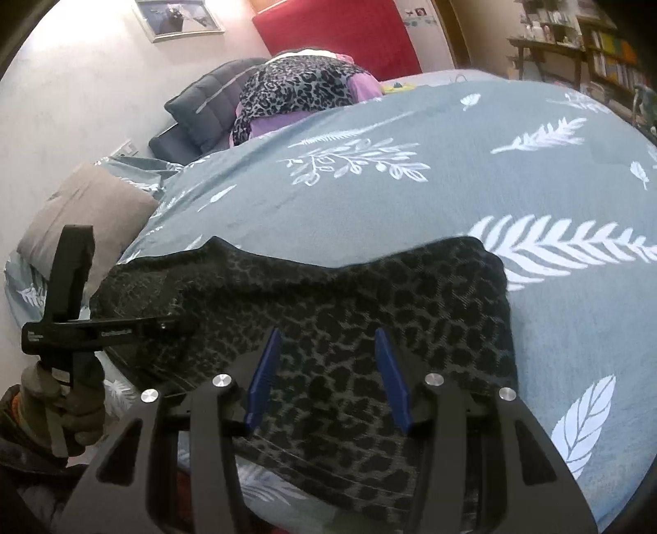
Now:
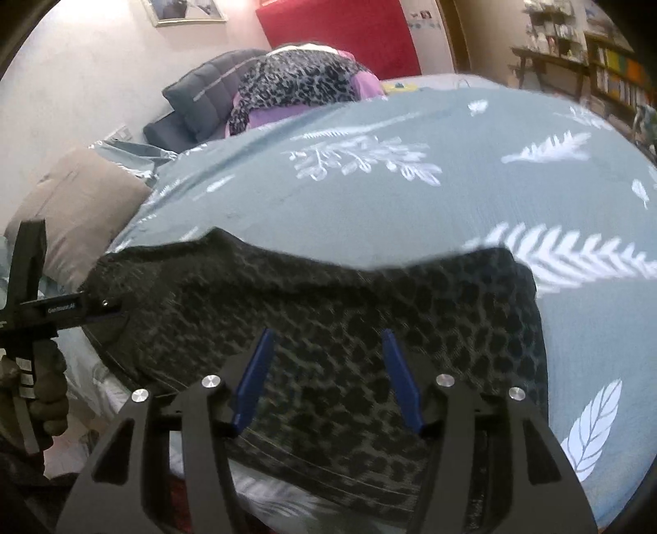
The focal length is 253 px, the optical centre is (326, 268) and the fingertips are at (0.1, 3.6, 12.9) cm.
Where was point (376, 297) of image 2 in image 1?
[342, 292]
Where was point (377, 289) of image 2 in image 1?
[342, 284]
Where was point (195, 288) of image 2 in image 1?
[194, 293]
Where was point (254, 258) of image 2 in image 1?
[246, 263]
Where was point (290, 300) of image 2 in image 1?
[271, 299]
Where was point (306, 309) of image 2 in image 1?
[284, 307]
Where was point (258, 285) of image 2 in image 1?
[243, 287]
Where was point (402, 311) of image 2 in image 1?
[365, 305]
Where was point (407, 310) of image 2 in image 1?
[370, 303]
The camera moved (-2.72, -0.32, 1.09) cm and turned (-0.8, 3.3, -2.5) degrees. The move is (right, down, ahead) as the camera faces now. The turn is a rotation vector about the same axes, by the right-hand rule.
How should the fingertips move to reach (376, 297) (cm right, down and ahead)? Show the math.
Match in image 1: (342, 292)
Lens distortion: small
With the camera's turn undone = (342, 292) rotated by (0.8, -3.3, 2.5) degrees = (326, 289)
Disparity in x = 326 - 376 = -50 px
Pixels from centre = 326 - 326 = 0 px
Depth = (focal length * move right - pixels from centre * move ahead) / disparity = (253 * (-2.72) - 0 * 1.09) / (-50) = (-688.16 - 0) / (-50) = -688.16 / (-50) = 13.8 cm
Right of the camera = (x - centre x) * depth / focal length = (376 - 326) * 13.8 / 253 = 2.7 cm
Down from the camera = (y - centre y) * depth / focal length = (297 - 268) * 13.8 / 253 = 1.6 cm
From the fingertips = (right, down, depth) - fingertips = (2.7, 1.6, 13.8) - (0.1, 3.6, 12.9) = (2.6, -2.0, 0.9) cm
If I closed now, would that point be between the fingertips? maybe
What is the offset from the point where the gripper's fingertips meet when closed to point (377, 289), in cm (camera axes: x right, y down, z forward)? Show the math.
Match in image 1: (342, 284)
Lens distortion: small
With the camera's turn undone = (342, 284) rotated by (0.8, -3.3, 2.5) degrees = (327, 281)
Disparity in x = 327 - 377 = -50 px
Pixels from centre = 327 - 326 = 1 px
Depth = (focal length * move right - pixels from centre * move ahead) / disparity = (253 * (-2.72) - 1 * 1.09) / (-50) = (-688.16 - 1.09) / (-50) = -689.25 / (-50) = 13.8 cm
Right of the camera = (x - centre x) * depth / focal length = (377 - 326) * 13.8 / 253 = 2.8 cm
Down from the camera = (y - centre y) * depth / focal length = (289 - 268) * 13.8 / 253 = 1.1 cm
From the fingertips = (right, down, depth) - fingertips = (2.8, 1.1, 13.8) - (0.1, 3.6, 12.9) = (2.7, -2.5, 0.9) cm
If I closed now, would that point be between the fingertips? no
